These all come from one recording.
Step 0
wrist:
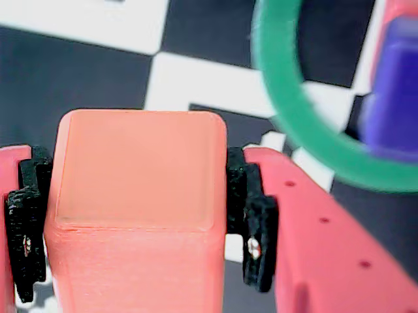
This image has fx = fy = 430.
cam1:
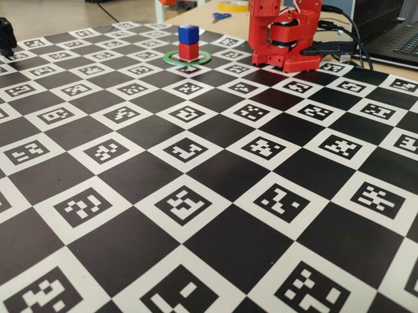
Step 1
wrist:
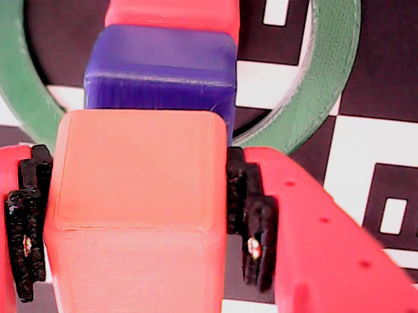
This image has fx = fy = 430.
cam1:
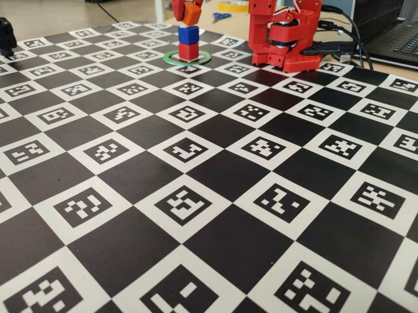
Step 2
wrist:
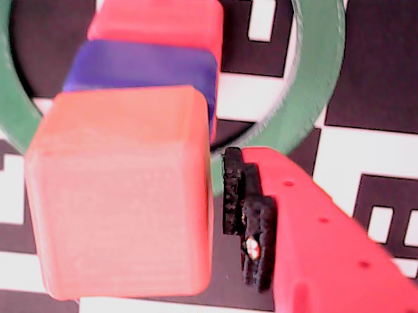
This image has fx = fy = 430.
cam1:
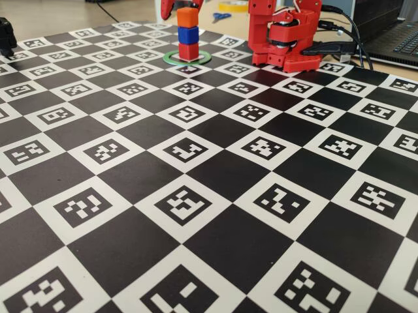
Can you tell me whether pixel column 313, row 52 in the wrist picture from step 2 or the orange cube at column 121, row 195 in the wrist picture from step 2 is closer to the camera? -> the orange cube at column 121, row 195 in the wrist picture from step 2
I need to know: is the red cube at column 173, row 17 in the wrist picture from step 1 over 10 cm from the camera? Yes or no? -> yes
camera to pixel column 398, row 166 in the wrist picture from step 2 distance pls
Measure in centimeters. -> 20.3 cm
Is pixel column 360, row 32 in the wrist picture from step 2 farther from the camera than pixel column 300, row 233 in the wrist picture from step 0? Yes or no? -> yes
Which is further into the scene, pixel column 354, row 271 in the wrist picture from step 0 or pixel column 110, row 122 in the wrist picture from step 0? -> pixel column 110, row 122 in the wrist picture from step 0
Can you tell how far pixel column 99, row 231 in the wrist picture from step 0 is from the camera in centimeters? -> 10.1 cm
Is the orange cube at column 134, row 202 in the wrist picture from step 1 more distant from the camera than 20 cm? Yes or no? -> no
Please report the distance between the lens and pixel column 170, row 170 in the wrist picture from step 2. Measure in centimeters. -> 10.4 cm
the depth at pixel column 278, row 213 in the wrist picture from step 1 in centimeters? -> 10.0 cm
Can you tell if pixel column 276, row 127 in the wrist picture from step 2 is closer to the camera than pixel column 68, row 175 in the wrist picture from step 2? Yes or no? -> no
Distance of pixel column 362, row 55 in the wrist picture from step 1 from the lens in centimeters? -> 18.7 cm
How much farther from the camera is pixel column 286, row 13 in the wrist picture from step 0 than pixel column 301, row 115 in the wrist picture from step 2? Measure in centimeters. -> 4.1 cm
